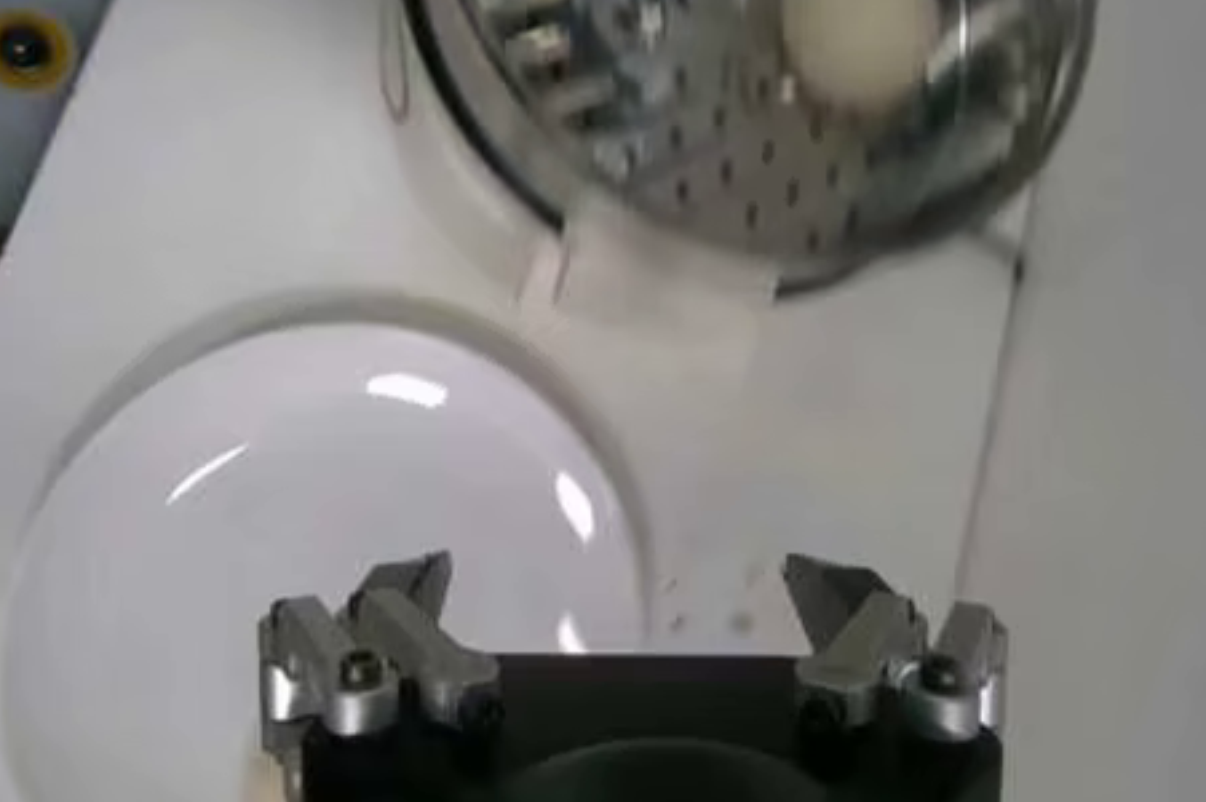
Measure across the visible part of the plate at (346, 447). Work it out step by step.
Actual size ≈ 30.3 cm
Edges: (4, 720), (569, 423)
Size in pixels = √((569 - 4)² + (720 - 423)²) = 638 px
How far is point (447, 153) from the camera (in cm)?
50.9
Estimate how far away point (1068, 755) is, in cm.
47.4
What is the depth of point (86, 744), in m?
0.41
